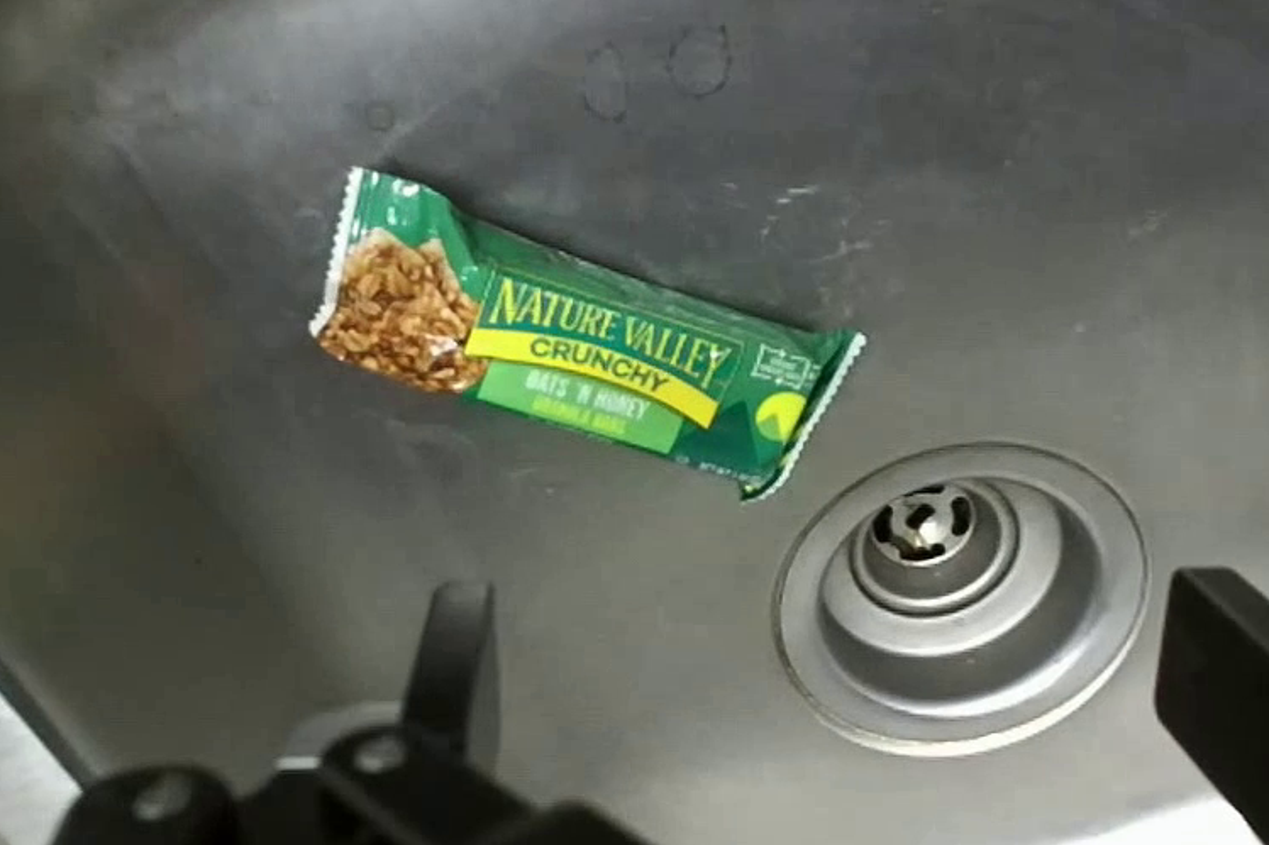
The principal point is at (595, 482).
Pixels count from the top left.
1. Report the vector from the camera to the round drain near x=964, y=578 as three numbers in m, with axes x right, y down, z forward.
0.120, 0.031, 0.403
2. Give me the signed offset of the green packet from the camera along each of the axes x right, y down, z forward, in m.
-0.031, -0.042, 0.303
